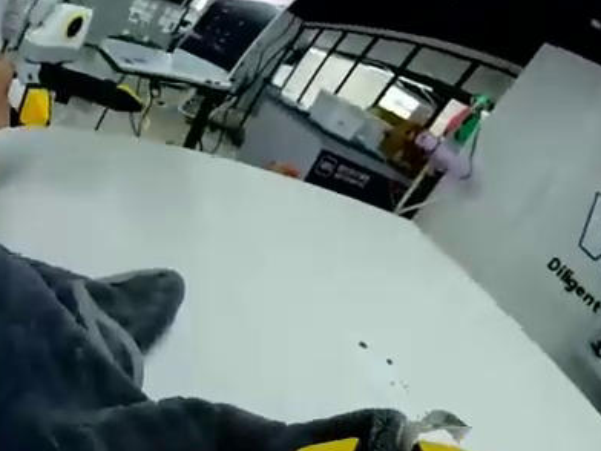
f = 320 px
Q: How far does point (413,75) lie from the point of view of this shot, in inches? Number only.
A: 160.1
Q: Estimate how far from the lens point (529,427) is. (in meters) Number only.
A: 0.288
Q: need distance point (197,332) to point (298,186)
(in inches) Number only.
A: 20.1
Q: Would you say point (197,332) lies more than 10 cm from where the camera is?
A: yes
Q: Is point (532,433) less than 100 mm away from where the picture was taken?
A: no
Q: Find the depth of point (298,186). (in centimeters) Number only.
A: 71.6
